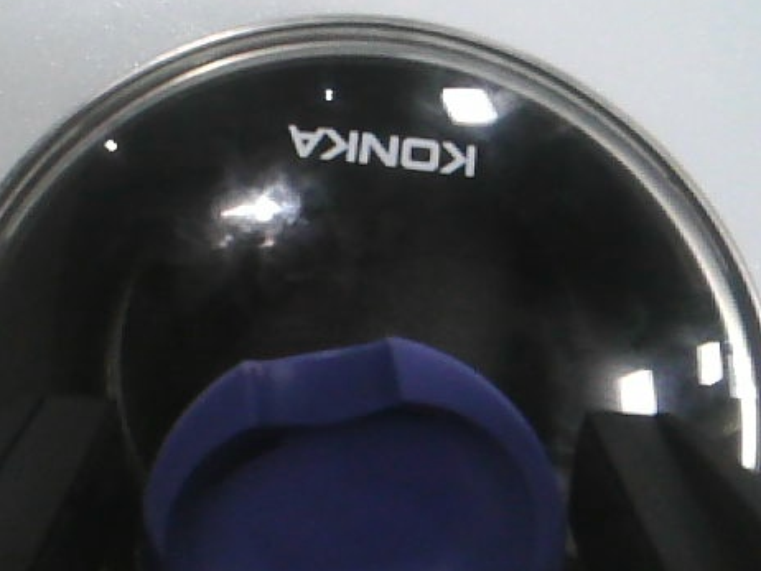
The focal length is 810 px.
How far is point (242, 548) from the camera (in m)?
0.118
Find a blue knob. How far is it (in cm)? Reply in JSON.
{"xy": [353, 512], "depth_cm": 11.8}
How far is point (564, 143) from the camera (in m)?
0.157
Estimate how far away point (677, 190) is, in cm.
15.8
